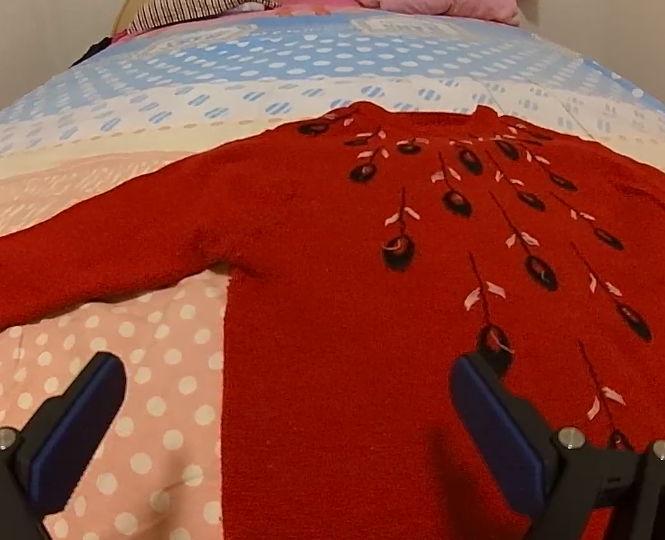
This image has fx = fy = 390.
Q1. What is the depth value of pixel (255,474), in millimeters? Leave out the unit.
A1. 136

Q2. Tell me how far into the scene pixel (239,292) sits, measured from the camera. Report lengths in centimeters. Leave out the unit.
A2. 20.1

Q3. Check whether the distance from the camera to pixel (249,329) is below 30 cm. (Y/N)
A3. Y.

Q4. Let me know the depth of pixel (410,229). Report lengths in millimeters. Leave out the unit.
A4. 236

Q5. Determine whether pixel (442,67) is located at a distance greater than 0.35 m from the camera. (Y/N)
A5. Y.

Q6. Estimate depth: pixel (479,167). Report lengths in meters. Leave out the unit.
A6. 0.292

